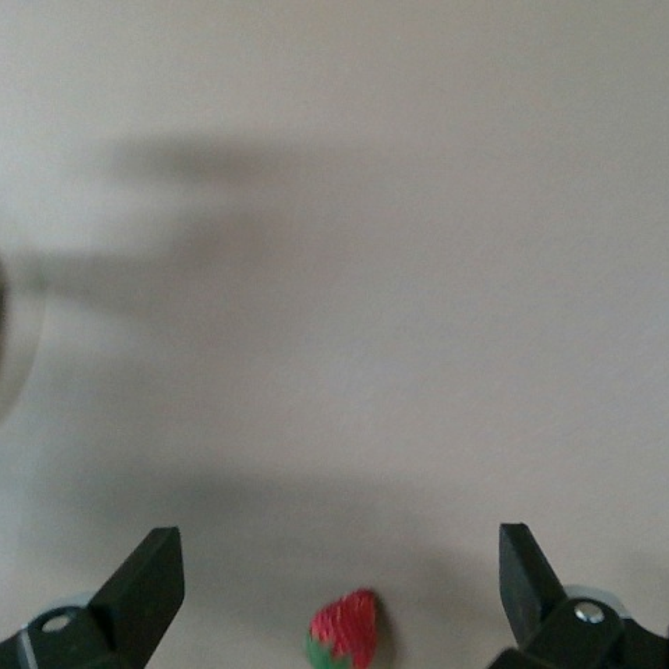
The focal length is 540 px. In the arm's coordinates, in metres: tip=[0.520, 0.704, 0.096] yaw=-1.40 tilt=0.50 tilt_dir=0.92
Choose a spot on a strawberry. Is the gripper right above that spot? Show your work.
Strawberry: at (347, 632)
Where the gripper would land: (423, 510)
Error right in the image ≈ -0.030 m
Error up in the image ≈ -0.049 m
Image right, in the arm's axes = (cos(yaw), sin(yaw)) = (cos(-1.40), sin(-1.40)) = (0.170, -0.985)
Image up, in the arm's axes = (-sin(yaw), cos(yaw)) = (0.985, 0.170)
Move = error right × image right + error up × image up = -0.030 × (0.170, -0.985) + (-0.049) × (0.985, 0.170) = (-0.053, 0.021) m
Goal = tip + move = (0.520, 0.704) + (-0.053, 0.021) = (0.467, 0.725) m
Distance to move = √((-0.053)² + 0.021²) = 0.057 m
Lined up (within 0.02 m)? 0.057 ≥ 0.02, so no
